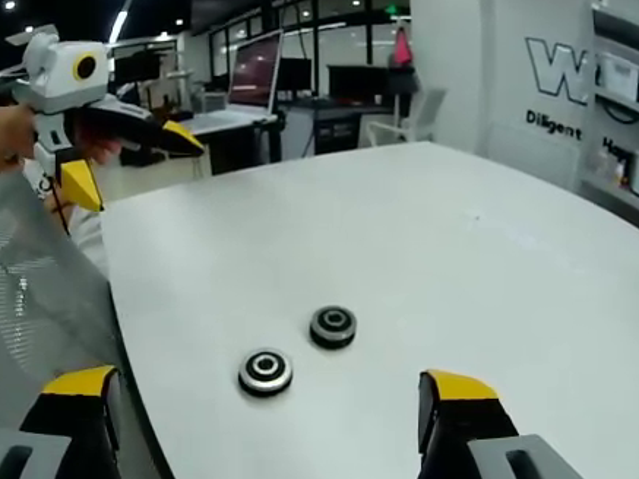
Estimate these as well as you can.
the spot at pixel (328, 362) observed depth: 0.259 meters
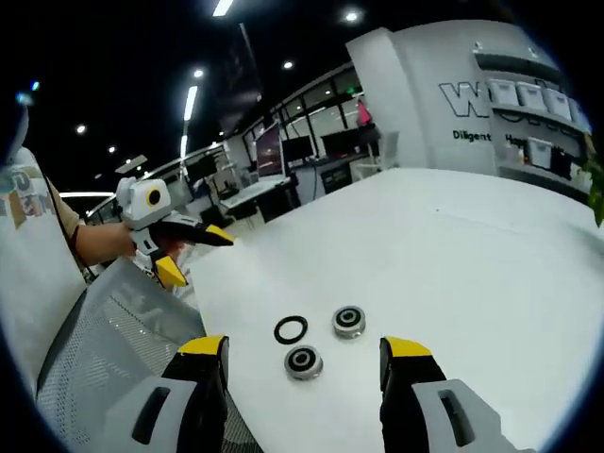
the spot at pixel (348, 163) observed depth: 2.111 meters
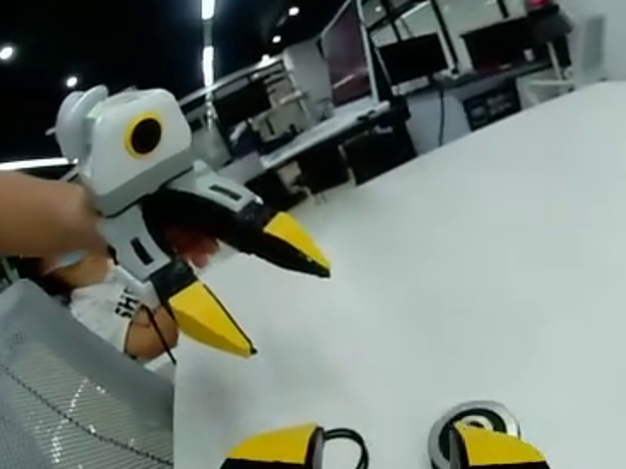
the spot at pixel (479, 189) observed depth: 0.415 meters
